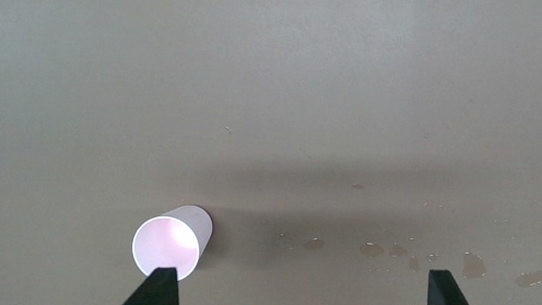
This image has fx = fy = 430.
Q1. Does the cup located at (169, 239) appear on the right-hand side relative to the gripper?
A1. No

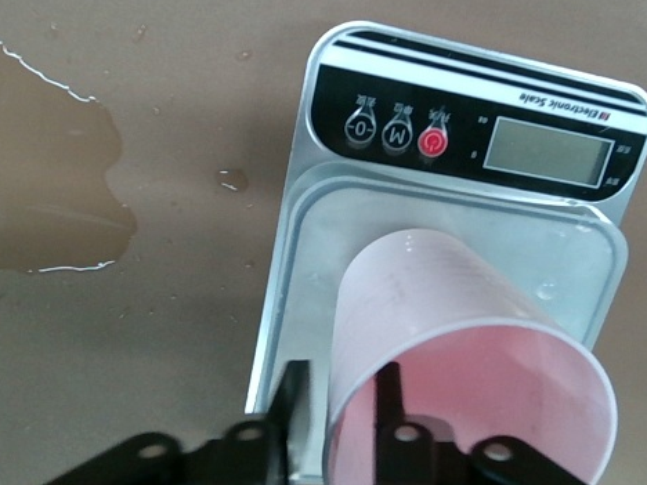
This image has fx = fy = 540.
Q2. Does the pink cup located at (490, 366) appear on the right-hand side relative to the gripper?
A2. Yes

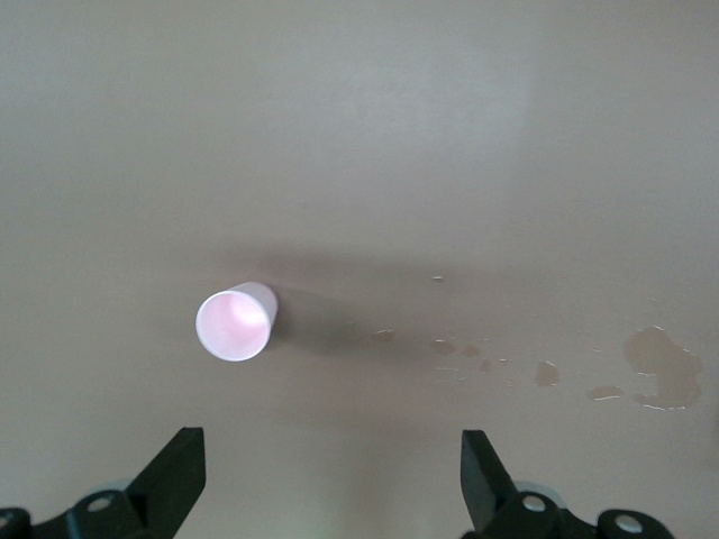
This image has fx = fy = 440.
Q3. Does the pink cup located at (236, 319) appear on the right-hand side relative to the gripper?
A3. No

